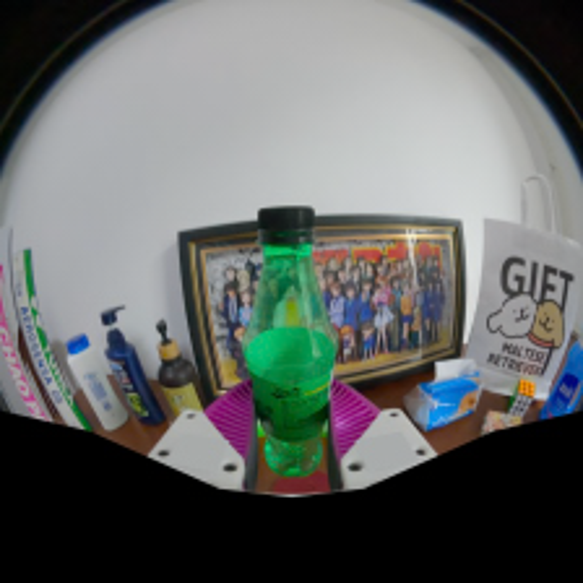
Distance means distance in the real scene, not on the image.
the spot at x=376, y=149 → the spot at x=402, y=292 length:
32.7cm
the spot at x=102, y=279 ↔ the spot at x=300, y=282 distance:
59.0cm
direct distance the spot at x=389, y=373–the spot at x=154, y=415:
49.1cm
